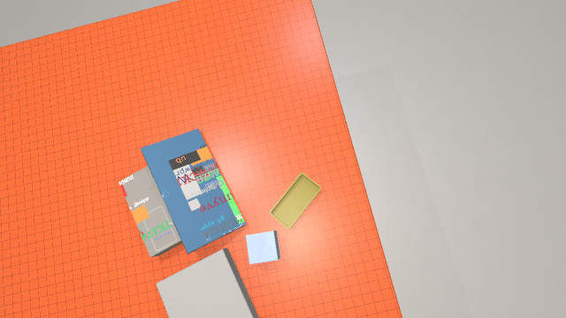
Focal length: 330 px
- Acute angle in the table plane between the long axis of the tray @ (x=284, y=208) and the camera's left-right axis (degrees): 51
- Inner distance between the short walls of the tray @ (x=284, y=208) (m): 0.069
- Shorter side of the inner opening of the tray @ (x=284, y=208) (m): 0.032
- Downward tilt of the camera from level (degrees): 77
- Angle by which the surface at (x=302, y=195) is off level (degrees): 0
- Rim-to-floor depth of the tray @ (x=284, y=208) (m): 0.008
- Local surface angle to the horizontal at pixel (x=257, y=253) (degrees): 0
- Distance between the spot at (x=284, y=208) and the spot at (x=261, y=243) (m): 0.064
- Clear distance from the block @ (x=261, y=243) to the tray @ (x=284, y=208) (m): 0.012
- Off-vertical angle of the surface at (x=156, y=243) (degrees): 90
